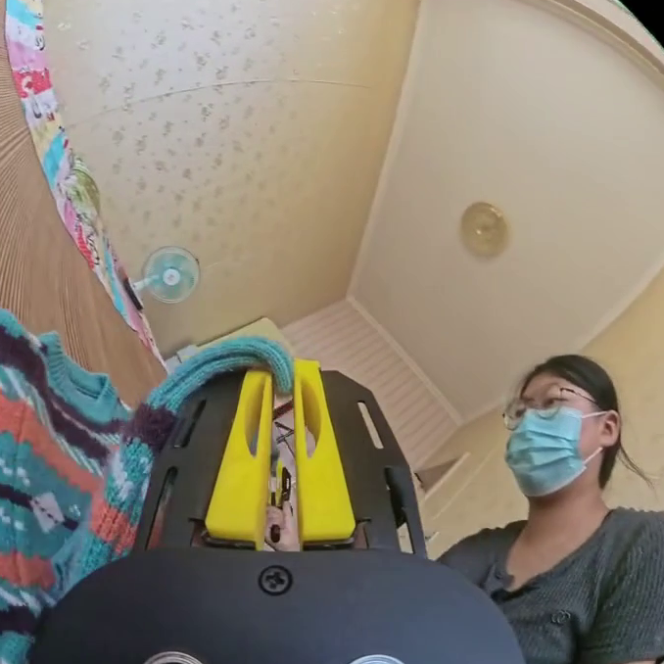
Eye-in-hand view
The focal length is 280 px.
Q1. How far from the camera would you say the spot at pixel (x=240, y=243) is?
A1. Its depth is about 2.3 meters.

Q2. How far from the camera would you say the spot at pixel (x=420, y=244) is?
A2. Its depth is about 2.9 meters.

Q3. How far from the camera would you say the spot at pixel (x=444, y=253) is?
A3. Its depth is about 2.8 meters.

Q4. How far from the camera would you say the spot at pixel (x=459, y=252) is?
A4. Its depth is about 2.6 meters.

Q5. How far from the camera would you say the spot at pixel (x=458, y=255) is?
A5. Its depth is about 2.7 meters.

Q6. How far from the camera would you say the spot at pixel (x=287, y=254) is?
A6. Its depth is about 2.8 meters.

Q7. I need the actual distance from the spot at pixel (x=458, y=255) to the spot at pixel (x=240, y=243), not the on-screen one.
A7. ~2.1 meters

